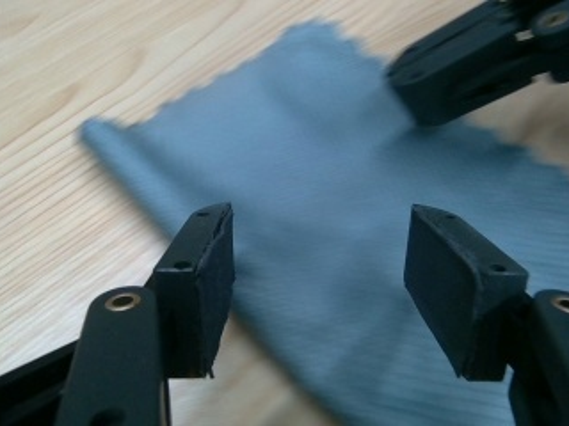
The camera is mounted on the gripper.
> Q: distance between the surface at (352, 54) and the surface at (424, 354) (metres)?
Around 0.130 metres.
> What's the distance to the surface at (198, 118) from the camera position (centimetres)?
Estimated at 15.2 centimetres.
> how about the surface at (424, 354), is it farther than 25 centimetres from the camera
No
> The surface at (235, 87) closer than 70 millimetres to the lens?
No
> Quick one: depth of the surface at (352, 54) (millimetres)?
The surface at (352, 54) sits about 174 millimetres away.
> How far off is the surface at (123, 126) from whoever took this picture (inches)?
That's 5.9 inches.
